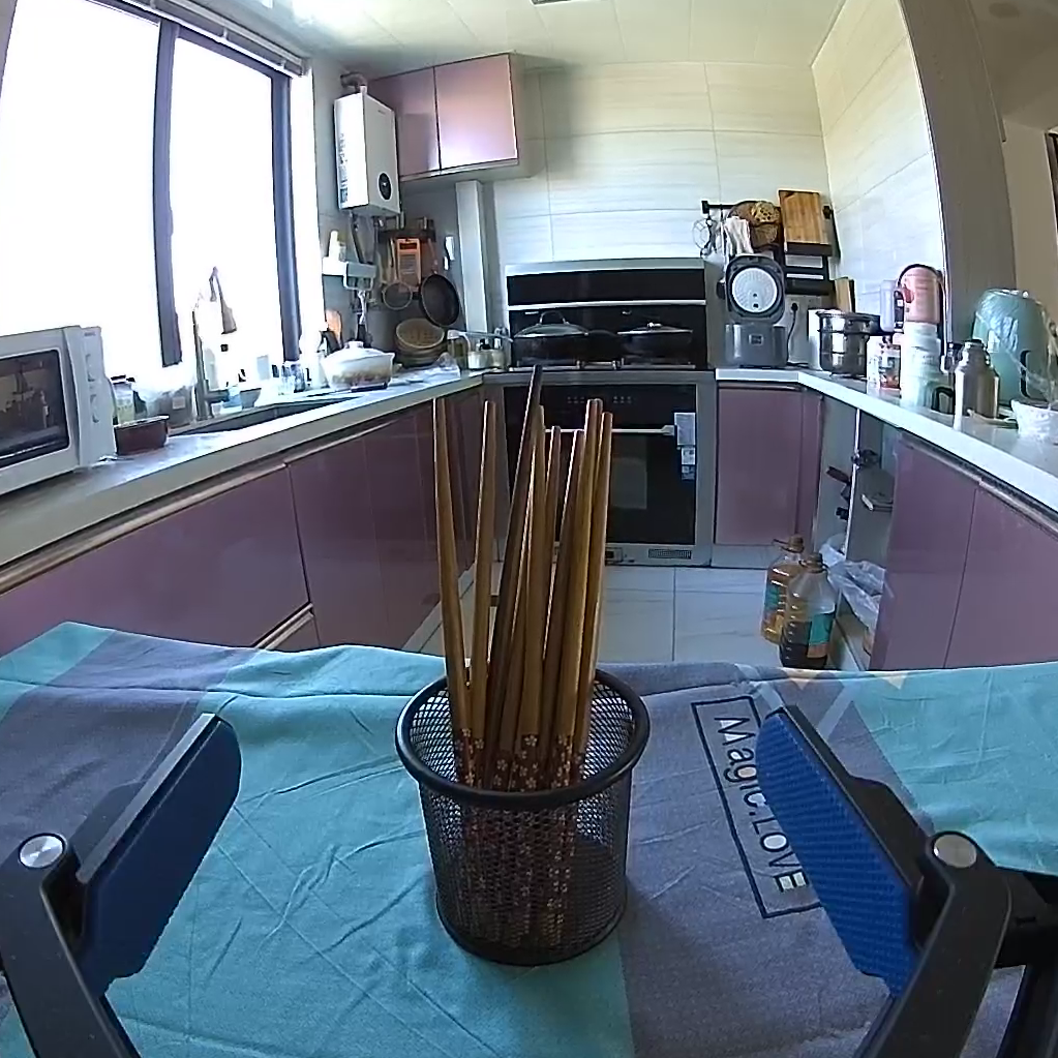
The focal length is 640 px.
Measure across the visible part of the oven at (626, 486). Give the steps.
Physical size ~ 78.5 cm
Opposite edges: (626, 562), (628, 368)
Apparent size = sqrt((628 - 626)**2 + (562 - 368)**2) = 194 px
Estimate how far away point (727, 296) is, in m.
2.46
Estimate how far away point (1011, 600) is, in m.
0.67
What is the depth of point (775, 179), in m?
2.37
